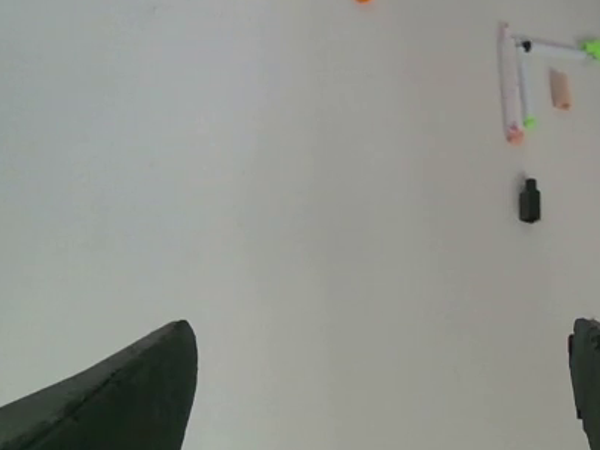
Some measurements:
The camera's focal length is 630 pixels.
Operator: At what distance from the camera does the point at (98, 92) appear? Roughly is fine.
Robot: roughly 0.38 m
Operator: At what distance from the camera does the point at (378, 86) appear? Roughly is fine.
Robot: roughly 0.45 m
Operator: At what distance from the camera does the point at (28, 437) appear? Roughly is fine.
Robot: roughly 0.09 m
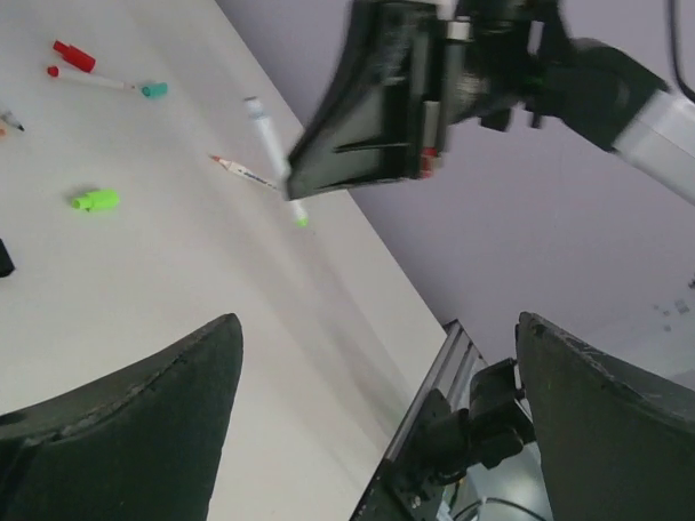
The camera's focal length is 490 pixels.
Operator: At what distance from the camera does the point at (641, 336) appear? Roughly is fine.
Robot: roughly 0.43 m
Operator: At what distance from the camera does the point at (30, 79) appear? Roughly is fine.
Robot: roughly 0.43 m
Operator: At what distance from the camera does the point at (501, 270) appear? Roughly is fine.
Robot: roughly 0.80 m
